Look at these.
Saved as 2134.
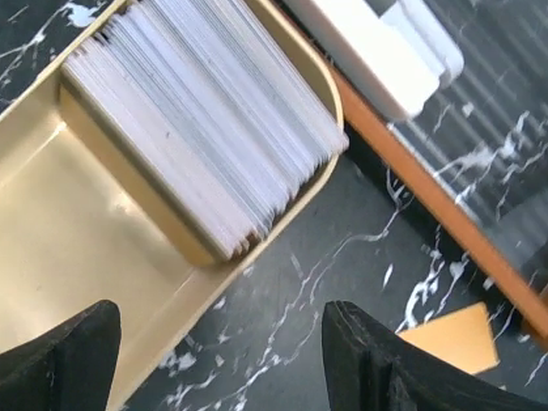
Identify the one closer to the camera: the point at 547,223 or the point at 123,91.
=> The point at 123,91.
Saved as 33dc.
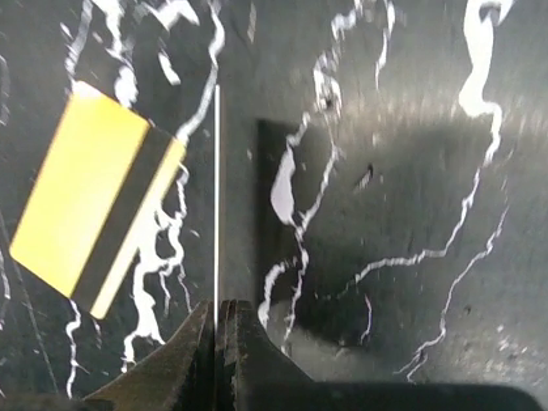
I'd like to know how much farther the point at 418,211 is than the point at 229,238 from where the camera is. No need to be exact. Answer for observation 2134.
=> 9 cm.
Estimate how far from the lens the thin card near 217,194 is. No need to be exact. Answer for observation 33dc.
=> It's 20 cm away.
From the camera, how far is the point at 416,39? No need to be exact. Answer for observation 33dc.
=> 18 cm from the camera.
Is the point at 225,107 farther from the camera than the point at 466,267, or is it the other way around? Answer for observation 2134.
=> The point at 466,267 is more distant.
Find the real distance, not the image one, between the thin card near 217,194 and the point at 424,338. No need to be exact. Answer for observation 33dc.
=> About 9 cm.
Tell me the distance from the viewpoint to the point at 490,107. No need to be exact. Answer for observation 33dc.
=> It's roughly 17 cm from the lens.
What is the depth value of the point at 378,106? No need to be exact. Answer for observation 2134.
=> I'd estimate 24 cm.
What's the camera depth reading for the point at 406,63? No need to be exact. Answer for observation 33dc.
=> It's about 18 cm away.
